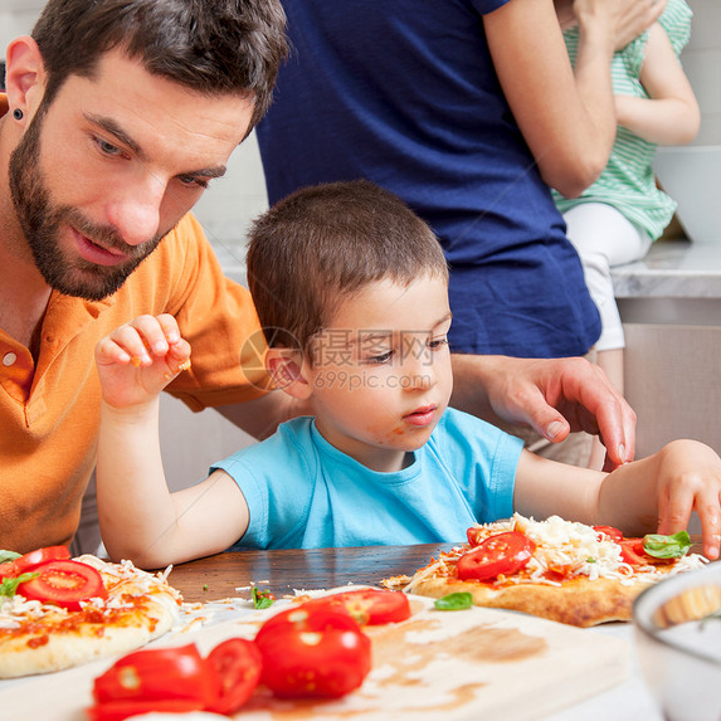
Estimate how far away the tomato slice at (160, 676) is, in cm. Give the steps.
Opposite edges: (92, 686), (211, 678)
Real size ≈ 6.1 cm
Apparent size = √((211 − 92)² + (686 − 678)²) = 119 px
Focal length ≈ 1000 px
Depth = focal length × real size / apparent size = 1000 × 6.1 / 119 = 51.3 cm
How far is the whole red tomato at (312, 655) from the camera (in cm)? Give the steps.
Opposite edges: (254, 641), (371, 642)
Real size ≈ 6.3 cm
Apparent size = √((371 − 254)² + (642 − 641)²) = 117 px
Depth = focal length × real size / apparent size = 1000 × 6.3 / 117 = 53.8 cm
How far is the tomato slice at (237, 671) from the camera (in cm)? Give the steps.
Opposite edges: (233, 637), (233, 712)
Real size ≈ 4.0 cm
Apparent size = 712 − 637 = 75 px
Depth = focal length × real size / apparent size = 1000 × 4.0 / 75 = 53.3 cm
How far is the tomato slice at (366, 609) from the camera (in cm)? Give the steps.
Opposite edges: (310, 601), (403, 593)
Real size ≈ 6.2 cm
Apparent size = √((403 − 310)² + (601 − 593)²) = 93 px
Depth = focal length × real size / apparent size = 1000 × 6.2 / 93 = 66.7 cm
